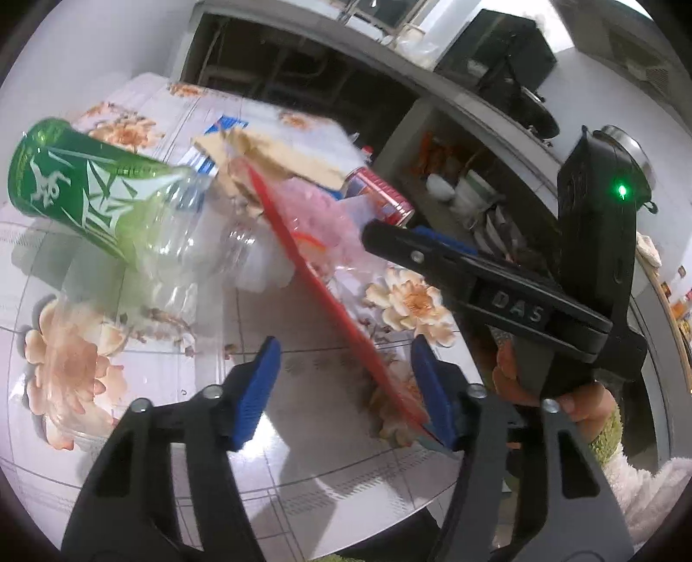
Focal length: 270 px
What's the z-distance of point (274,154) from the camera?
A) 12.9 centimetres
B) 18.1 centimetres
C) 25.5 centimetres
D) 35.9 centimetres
C
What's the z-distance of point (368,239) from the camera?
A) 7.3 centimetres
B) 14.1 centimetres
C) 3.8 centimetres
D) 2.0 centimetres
B
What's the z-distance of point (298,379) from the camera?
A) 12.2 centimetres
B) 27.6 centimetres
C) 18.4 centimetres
C
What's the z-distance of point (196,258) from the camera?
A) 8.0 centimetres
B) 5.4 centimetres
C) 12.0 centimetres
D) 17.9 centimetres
C
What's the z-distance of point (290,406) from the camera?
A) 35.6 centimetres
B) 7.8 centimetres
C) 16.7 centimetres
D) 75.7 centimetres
C
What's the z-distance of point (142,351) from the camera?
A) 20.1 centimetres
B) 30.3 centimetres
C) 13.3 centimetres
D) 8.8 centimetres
C
